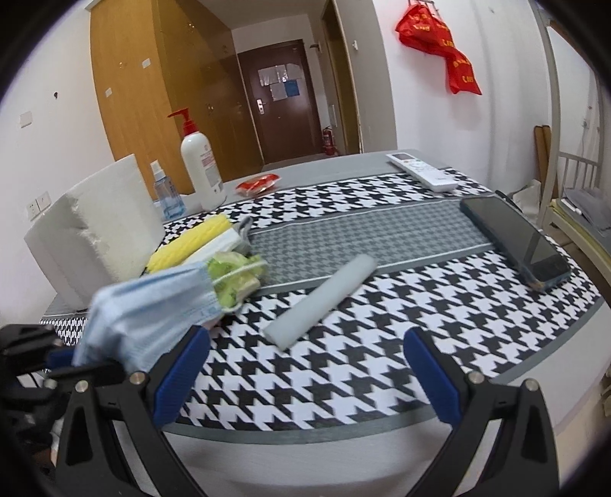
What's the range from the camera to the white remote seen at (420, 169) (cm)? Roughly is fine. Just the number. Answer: 33
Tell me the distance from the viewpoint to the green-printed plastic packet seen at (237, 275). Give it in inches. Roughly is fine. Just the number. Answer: 7
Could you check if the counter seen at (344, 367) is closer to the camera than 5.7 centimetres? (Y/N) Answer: N
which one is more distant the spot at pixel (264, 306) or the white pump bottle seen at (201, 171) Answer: white pump bottle seen at (201, 171)
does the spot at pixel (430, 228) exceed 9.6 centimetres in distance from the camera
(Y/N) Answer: Y
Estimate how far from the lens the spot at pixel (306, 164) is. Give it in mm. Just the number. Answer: 511
